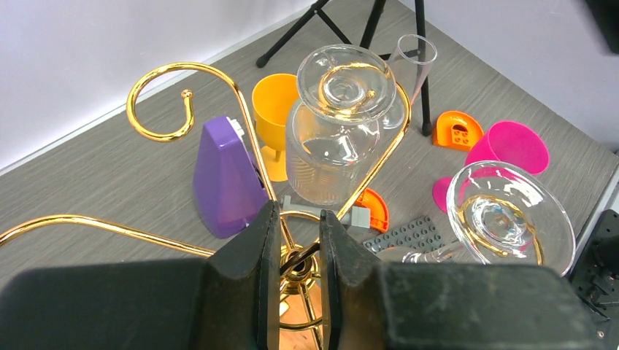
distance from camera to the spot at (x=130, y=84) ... 54.9 cm
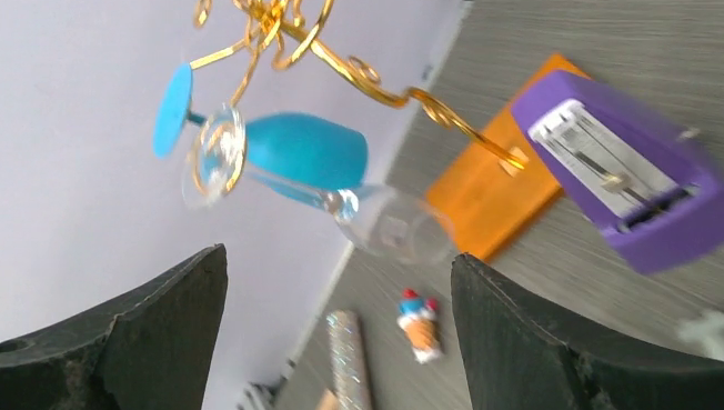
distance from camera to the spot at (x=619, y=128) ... 29.3 cm
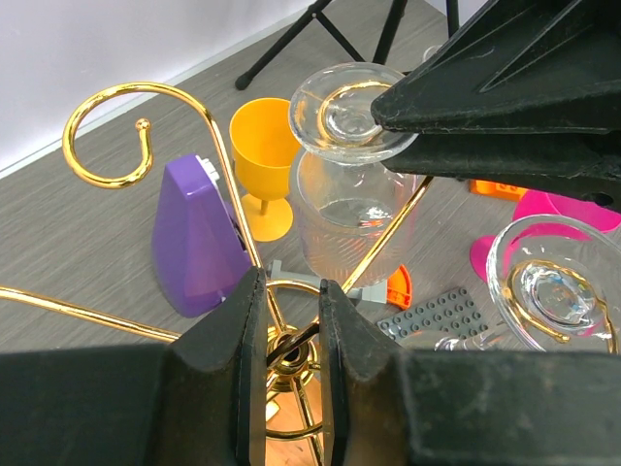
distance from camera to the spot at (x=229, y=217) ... 36.2 cm
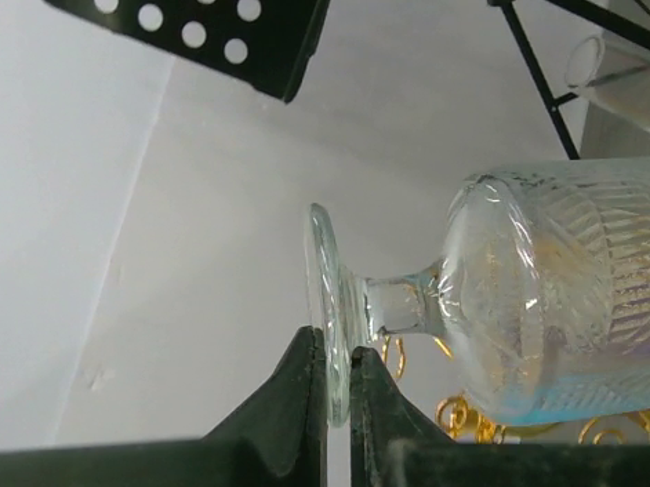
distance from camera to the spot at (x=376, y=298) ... 14.4 cm
